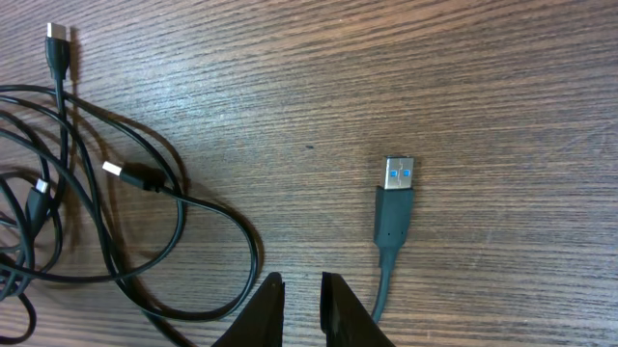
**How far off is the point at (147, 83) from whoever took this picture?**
16.0 centimeters

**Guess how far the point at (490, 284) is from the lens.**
12.8 centimeters

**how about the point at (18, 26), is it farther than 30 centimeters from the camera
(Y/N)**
N

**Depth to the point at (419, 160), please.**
12.8 centimeters

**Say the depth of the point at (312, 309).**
15.5 centimeters

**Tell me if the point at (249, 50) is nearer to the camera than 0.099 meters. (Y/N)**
N

